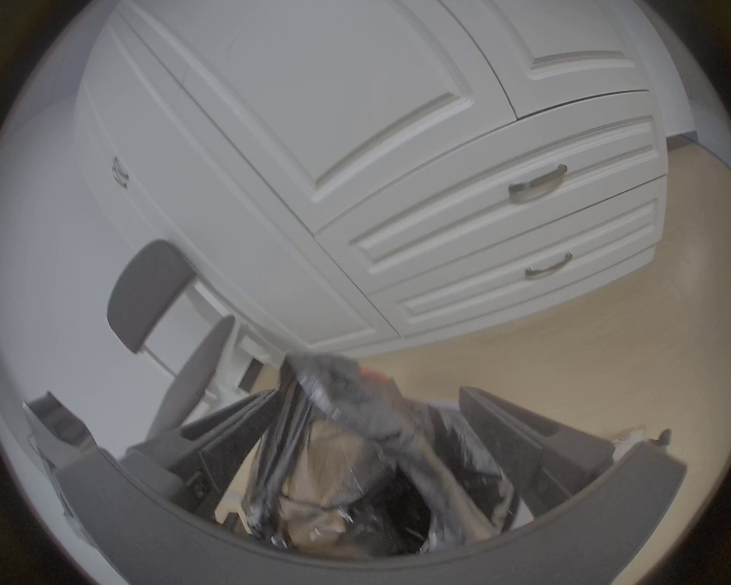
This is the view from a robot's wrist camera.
- Give me the depth of the spot at pixel (x=392, y=299). Report lengths in centimeters. Roughly is fine.
= 46
- how far is it the spot at pixel (x=493, y=322) to the spot at pixel (x=457, y=162)
Report lengths in centimeters. Roughly is fine.
= 41
- Could you estimate how far the spot at pixel (x=390, y=288) is from the camera? Report lengths in centimeters. Roughly is fine.
= 44
- Is the spot at pixel (x=530, y=404) nearer than 60 cm to the camera or not? Return a boolean.
= true
- The spot at pixel (x=493, y=322) and the spot at pixel (x=457, y=162): which of them is farther from the lens?
= spot at pixel (x=493, y=322)
- Kindly provide the distance between the spot at pixel (x=392, y=299) and the spot at pixel (x=530, y=404). Report lengths in centimeters. Roughly is fine.
= 39
- How far off is the spot at pixel (x=208, y=256) from whoever took this picture? Report lengths in centimeters. Roughly is fine.
= 46
- Work out how far the spot at pixel (x=201, y=263) is from the camera's viewpoint. Report lengths in centimeters. Roughly is fine.
= 49
